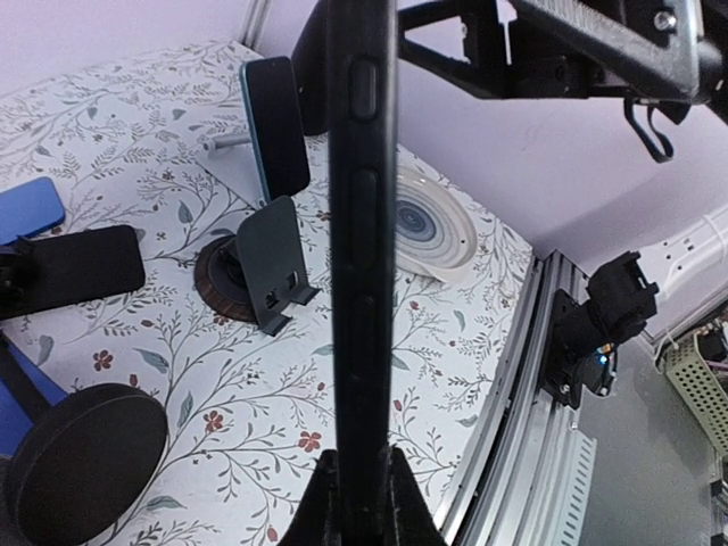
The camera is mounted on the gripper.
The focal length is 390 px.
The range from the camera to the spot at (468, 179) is 0.637 m.
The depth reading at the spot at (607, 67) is 0.089 m.
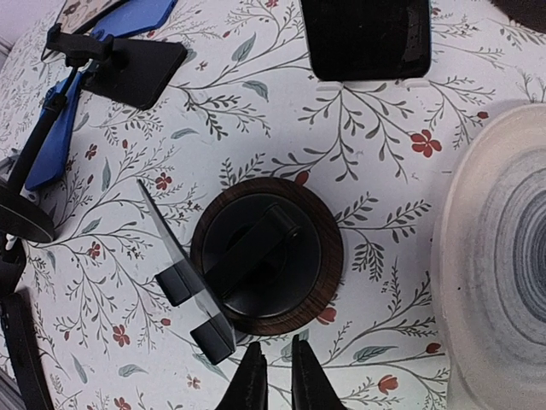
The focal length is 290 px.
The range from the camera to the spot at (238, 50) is 0.214 m.
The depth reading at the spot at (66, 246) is 0.221 m.
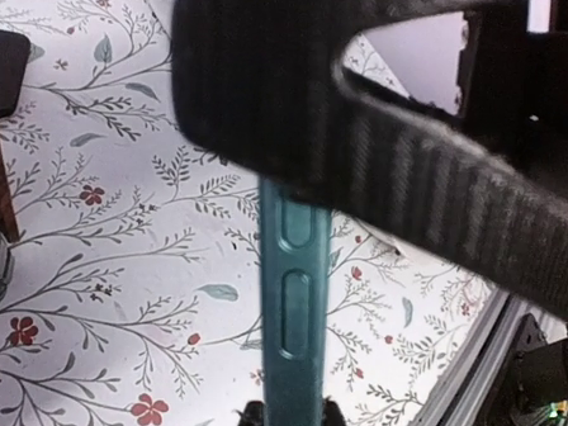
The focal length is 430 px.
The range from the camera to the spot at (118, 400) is 0.189 m.
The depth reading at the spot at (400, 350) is 0.315 m.
